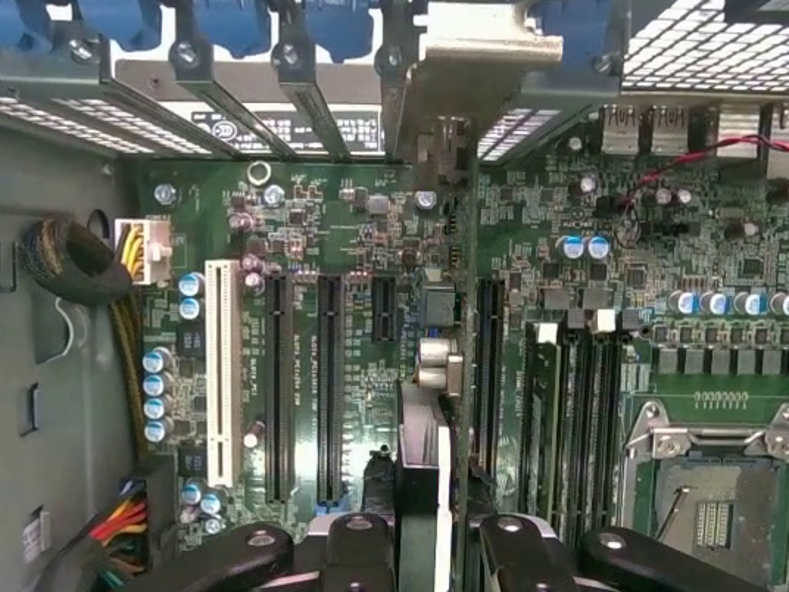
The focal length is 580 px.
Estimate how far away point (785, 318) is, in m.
0.229
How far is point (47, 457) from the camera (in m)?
0.179
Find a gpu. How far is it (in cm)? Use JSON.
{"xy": [423, 526], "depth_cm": 12.4}
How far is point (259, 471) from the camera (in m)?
0.231
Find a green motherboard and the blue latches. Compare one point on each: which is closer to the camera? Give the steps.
Green motherboard: pixel (368, 231), depth ≈ 22.5 cm
Blue latches: pixel (228, 5), depth ≈ 9.8 cm
Comparison: 9.8 < 22.5
Closer to the camera: blue latches
